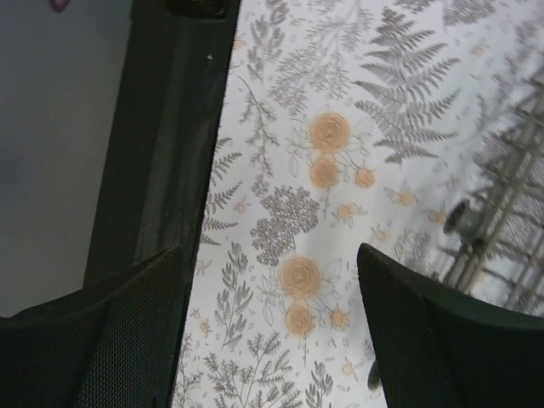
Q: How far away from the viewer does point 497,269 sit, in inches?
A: I'd estimate 11.8 inches.
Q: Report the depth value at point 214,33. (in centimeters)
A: Maybe 36.0 centimeters.
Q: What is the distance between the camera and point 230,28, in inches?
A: Point 230,28 sits about 14.1 inches away.
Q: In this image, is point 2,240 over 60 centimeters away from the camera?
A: no
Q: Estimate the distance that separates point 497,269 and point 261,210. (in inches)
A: That's roughly 8.9 inches.
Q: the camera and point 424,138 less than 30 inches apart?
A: yes
